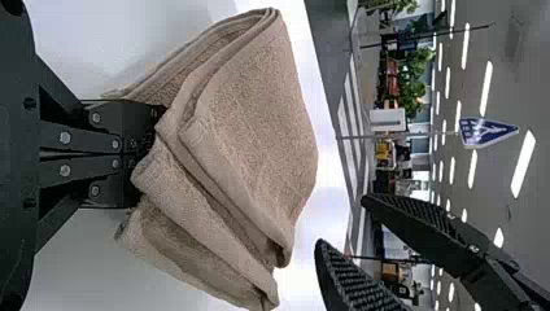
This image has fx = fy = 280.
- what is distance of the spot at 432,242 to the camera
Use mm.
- That's 170mm.
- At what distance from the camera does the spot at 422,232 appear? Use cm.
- 17cm.
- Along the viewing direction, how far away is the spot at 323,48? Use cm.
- It's roughly 335cm from the lens.
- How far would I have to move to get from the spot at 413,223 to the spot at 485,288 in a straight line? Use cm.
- About 5cm apart.
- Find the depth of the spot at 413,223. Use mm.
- About 176mm from the camera.
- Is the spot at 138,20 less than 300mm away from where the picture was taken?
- Yes
